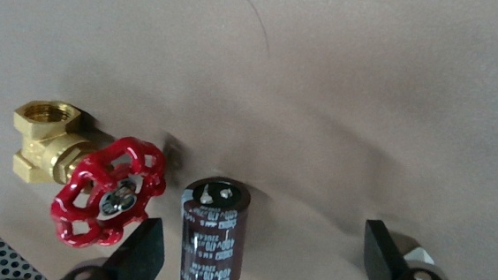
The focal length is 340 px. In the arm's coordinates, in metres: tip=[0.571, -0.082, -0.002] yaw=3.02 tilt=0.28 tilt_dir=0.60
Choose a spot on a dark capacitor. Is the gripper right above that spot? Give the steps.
Dark capacitor: pixel (215, 246)
Where the gripper would land: (266, 231)
Offset right in the image ≈ -0.015 m
Offset up in the image ≈ 0.009 m (as if seen from straight overhead; perspective puts the point's pixel below the landing spot)
Image right, in the arm's axes = (cos(yaw), sin(yaw)) = (cos(3.02), sin(3.02)) = (-0.993, 0.121)
Image up, in the arm's axes = (-sin(yaw), cos(yaw)) = (-0.121, -0.993)
Move = offset right × image right + offset up × image up = -0.015 × (-0.993, 0.121) + 0.009 × (-0.121, -0.993) = (0.014, -0.011) m
New position = tip + move = (0.571, -0.082) + (0.014, -0.011) = (0.585, -0.093) m
Distance to move = √(0.014² + (-0.011)²) = 0.018 m
Lined up (within 0.02 m)? 0.018 < 0.02, so yes
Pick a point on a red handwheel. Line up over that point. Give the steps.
Red handwheel: pixel (106, 188)
Where the gripper would land: (266, 231)
Offset right in the image ≈ -0.052 m
Offset up in the image ≈ 0.040 m
Image right, in the arm's axes = (cos(yaw), sin(yaw)) = (cos(3.02), sin(3.02)) = (-0.993, 0.121)
Image up, in the arm's axes = (-sin(yaw), cos(yaw)) = (-0.121, -0.993)
Move = offset right × image right + offset up × image up = -0.052 × (-0.993, 0.121) + 0.040 × (-0.121, -0.993) = (0.047, -0.046) m
New position = tip + move = (0.571, -0.082) + (0.047, -0.046) = (0.618, -0.128) m
Distance to move = √(0.047² + (-0.046)²) = 0.066 m
Lined up before the move (within 0.02 m)? 0.066 ≥ 0.02, so no
